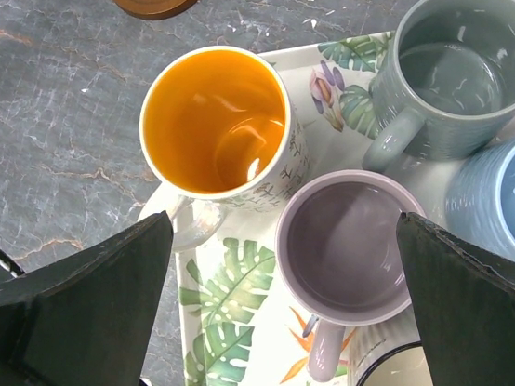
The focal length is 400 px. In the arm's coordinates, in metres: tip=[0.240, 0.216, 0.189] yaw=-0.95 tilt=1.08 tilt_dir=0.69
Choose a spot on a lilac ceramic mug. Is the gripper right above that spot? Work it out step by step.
Lilac ceramic mug: pixel (336, 248)
Where the gripper would land: (311, 236)
Gap right in the image ≈ 0.019 m
Gap up in the image ≈ -0.010 m
Image right, in the arm's axes = (cos(yaw), sin(yaw)) = (cos(-0.95), sin(-0.95)) = (0.582, -0.813)
Image up, in the arm's axes = (-sin(yaw), cos(yaw)) = (0.813, 0.582)
Move = gap right × image right + gap up × image up = 0.019 × (0.582, -0.813) + (-0.010) × (0.813, 0.582) = (0.003, -0.021) m
Goal = tip + move = (0.240, 0.216) + (0.003, -0.021) = (0.243, 0.195) m
Distance to move = √(0.003² + (-0.021)²) = 0.021 m
Lined up (within 0.02 m)? 0.021 ≥ 0.02, so no
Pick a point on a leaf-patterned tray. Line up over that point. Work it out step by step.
Leaf-patterned tray: pixel (244, 317)
Where the gripper would land: (311, 236)
Gap right in the image ≈ -0.055 m
Gap up in the image ≈ -0.064 m
Image right, in the arm's axes = (cos(yaw), sin(yaw)) = (cos(-0.95), sin(-0.95)) = (0.582, -0.813)
Image up, in the arm's axes = (-sin(yaw), cos(yaw)) = (0.813, 0.582)
Move = gap right × image right + gap up × image up = -0.055 × (0.582, -0.813) + (-0.064) × (0.813, 0.582) = (-0.084, 0.007) m
Goal = tip + move = (0.240, 0.216) + (-0.084, 0.007) = (0.156, 0.223) m
Distance to move = √((-0.084)² + 0.007²) = 0.084 m
Lined up before the move (within 0.02 m)? 0.084 ≥ 0.02, so no
